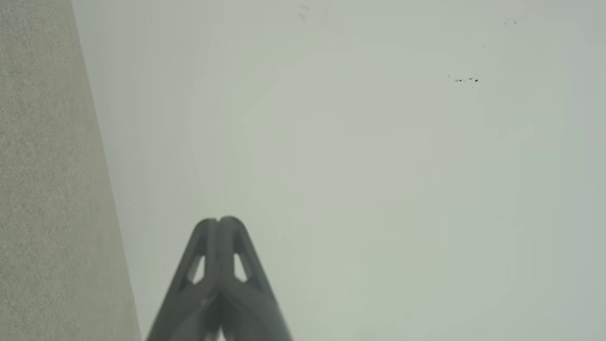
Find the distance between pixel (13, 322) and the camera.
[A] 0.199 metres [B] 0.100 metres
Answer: [A] 0.199 metres
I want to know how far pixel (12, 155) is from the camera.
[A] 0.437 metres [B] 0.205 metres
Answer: [B] 0.205 metres
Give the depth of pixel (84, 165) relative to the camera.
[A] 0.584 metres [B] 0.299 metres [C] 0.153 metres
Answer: [B] 0.299 metres
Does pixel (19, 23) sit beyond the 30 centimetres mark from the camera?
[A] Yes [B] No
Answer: [B] No
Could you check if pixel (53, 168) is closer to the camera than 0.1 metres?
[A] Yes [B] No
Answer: [B] No
